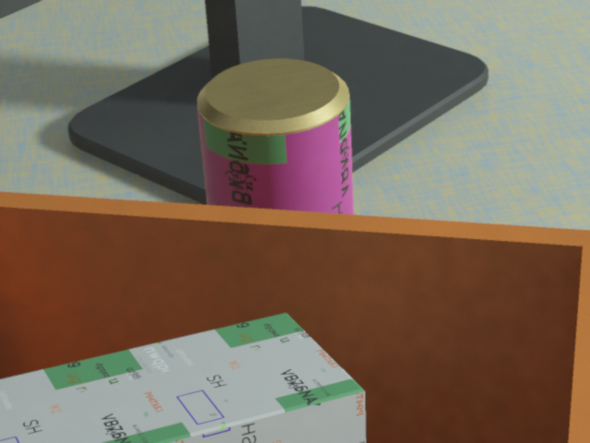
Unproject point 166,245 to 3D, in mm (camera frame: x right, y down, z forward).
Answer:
(-49, 9, 545)

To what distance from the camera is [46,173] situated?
0.812m

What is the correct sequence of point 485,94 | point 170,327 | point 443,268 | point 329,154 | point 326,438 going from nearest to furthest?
point 326,438 → point 443,268 → point 170,327 → point 329,154 → point 485,94

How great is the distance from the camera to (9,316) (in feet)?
1.904

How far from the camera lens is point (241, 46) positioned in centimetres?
82.5

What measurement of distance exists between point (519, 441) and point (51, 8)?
22.36 inches

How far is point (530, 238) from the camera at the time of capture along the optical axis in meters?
0.513

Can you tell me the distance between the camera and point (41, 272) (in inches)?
22.24

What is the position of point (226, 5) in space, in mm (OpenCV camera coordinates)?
(-39, -123, 815)

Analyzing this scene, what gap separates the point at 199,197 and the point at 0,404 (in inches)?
13.19

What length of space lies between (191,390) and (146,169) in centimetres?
35.7

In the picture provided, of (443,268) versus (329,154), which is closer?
(443,268)

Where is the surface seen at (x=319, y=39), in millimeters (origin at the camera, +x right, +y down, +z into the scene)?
(16, -117, 919)

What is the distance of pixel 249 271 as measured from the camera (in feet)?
1.783

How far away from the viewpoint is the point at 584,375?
44.7 cm

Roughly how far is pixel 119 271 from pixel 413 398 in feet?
0.409

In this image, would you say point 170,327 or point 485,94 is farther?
point 485,94

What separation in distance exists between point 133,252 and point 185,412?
12.4 cm

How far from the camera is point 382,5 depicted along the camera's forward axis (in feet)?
3.225

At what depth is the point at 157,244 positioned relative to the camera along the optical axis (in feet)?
1.790

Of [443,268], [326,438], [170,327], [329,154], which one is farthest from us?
[329,154]

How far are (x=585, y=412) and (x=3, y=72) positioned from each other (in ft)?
1.924
